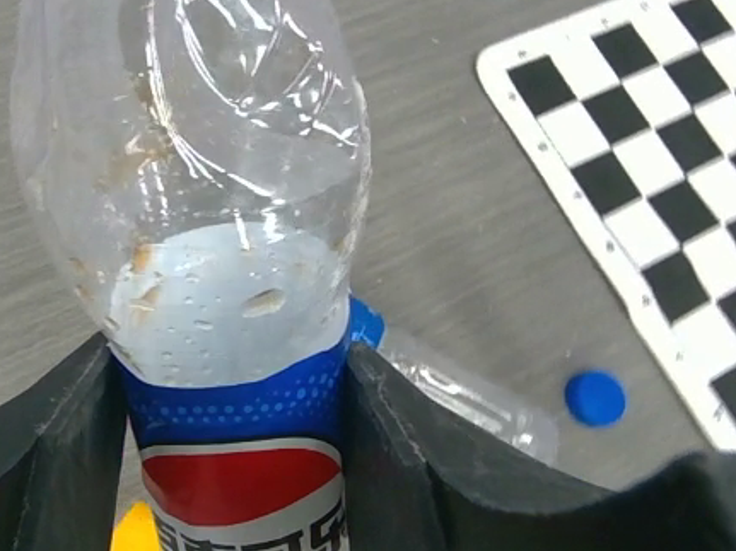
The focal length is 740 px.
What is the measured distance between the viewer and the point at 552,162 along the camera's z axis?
18.95 inches

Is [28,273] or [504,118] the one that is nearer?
[28,273]

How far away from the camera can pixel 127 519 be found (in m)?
0.304

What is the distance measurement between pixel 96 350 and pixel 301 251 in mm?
44

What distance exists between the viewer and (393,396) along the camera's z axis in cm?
10.8

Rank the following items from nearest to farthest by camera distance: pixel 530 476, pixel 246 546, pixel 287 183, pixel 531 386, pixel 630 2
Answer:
pixel 530 476 < pixel 287 183 < pixel 246 546 < pixel 531 386 < pixel 630 2

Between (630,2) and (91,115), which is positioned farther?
(630,2)

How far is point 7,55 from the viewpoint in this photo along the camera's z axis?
15.34 inches

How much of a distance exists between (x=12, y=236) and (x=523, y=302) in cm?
28.7

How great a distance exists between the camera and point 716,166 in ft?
1.704

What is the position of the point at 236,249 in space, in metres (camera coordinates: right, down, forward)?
(-0.019, -0.004, 0.103)

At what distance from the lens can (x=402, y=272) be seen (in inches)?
16.83

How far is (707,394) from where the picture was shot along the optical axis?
1.525 ft

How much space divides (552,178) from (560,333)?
98 millimetres

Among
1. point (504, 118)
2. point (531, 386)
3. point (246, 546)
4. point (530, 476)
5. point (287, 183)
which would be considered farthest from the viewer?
point (504, 118)

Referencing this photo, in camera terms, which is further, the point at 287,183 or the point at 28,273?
the point at 28,273

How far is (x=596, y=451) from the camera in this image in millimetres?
433

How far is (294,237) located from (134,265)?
2.3 centimetres

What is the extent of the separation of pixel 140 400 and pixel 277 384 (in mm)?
22

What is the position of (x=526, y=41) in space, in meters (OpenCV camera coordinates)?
(0.102, -0.154, 0.505)

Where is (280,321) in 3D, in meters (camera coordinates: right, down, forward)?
(-0.013, 0.007, 0.110)

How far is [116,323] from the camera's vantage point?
106 mm

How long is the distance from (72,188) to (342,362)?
0.175 feet
